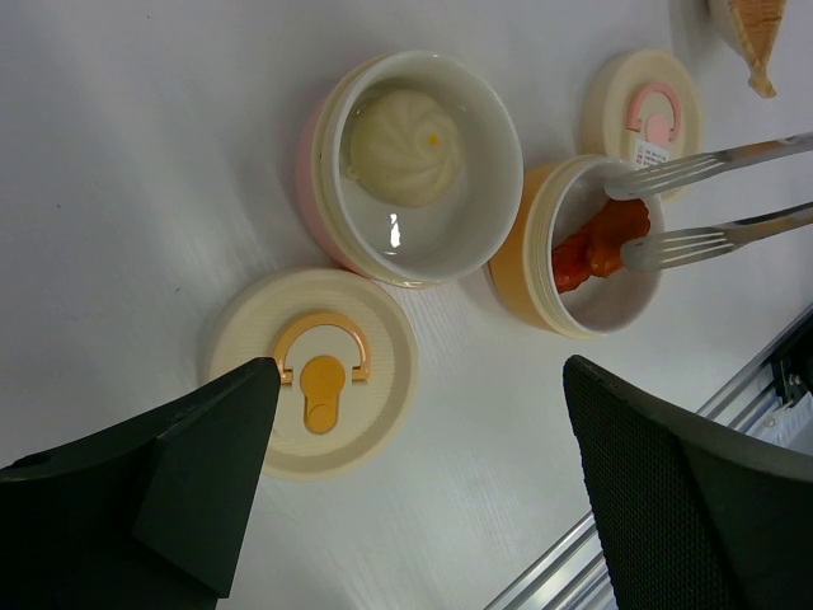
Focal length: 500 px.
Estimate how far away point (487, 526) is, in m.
0.352
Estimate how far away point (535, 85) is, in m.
0.330
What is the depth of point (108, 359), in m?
0.228
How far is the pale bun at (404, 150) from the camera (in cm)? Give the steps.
True size ≈ 5.5 cm
Opposite edges: (386, 201), (424, 95)
Size in the image = √((424 − 386)² + (201 − 95)²) = 113 px
Distance = focal length × true size ÷ size in the image = 500 × 5.5 ÷ 113 = 24.3 cm
